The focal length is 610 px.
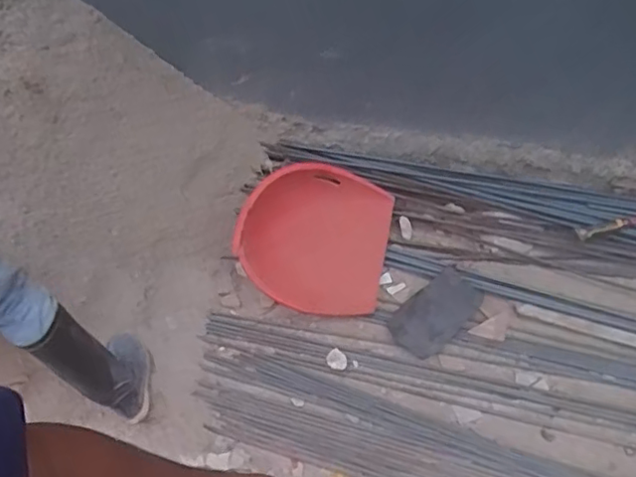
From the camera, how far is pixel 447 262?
182.7cm

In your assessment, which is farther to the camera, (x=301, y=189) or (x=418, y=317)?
(x=301, y=189)

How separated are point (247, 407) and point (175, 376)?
0.728ft

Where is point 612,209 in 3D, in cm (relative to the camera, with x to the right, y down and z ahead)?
(87.7, -8.7, 180.5)

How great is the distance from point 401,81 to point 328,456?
110.8cm

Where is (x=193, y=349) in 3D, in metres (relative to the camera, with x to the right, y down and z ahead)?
(-0.352, 0.313, 1.715)

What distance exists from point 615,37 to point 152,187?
1406 millimetres

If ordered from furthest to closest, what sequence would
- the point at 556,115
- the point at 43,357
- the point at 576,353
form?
the point at 556,115, the point at 576,353, the point at 43,357

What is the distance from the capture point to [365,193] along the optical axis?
1.884 m

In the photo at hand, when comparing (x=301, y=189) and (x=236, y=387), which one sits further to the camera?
(x=301, y=189)

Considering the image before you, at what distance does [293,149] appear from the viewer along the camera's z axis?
200.6cm

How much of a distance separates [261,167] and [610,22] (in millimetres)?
1106

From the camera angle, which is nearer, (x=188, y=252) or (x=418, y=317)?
(x=418, y=317)

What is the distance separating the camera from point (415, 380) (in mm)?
1626

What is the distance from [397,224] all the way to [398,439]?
2.131ft

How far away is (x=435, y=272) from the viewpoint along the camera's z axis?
180.7cm

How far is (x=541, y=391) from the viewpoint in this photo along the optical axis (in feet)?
5.195

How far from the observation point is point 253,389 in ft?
5.406

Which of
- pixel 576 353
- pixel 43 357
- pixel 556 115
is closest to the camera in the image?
pixel 43 357

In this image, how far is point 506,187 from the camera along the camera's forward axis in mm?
1905

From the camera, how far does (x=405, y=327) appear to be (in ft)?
5.470

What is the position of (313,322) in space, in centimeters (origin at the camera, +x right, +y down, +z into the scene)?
(-1.3, 24.1, 174.4)

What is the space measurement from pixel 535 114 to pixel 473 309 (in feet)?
2.035
